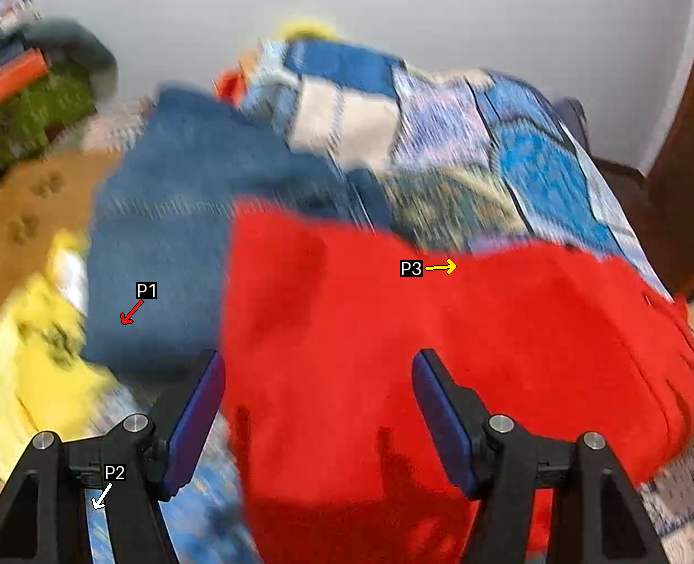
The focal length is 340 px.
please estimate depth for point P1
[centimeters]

16.7

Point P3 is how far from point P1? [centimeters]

24.0

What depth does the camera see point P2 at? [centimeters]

17.6

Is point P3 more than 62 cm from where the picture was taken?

nope

